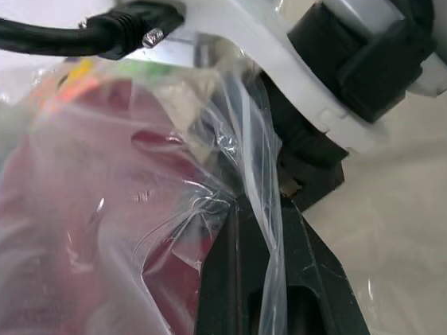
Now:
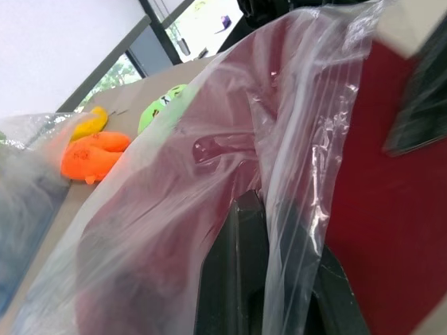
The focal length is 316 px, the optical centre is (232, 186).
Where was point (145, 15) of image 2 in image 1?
out of view
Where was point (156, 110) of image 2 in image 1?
hidden
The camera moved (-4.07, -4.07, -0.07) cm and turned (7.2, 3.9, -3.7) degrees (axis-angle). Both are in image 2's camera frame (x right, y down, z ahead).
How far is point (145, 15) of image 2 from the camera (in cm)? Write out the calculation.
Same point in image 1: out of view, so can't triangulate
Depth by eye ≈ 98.4 cm
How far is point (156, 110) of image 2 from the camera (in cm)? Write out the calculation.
Same point in image 1: hidden, so can't triangulate
Depth by eye ≈ 40.0 cm
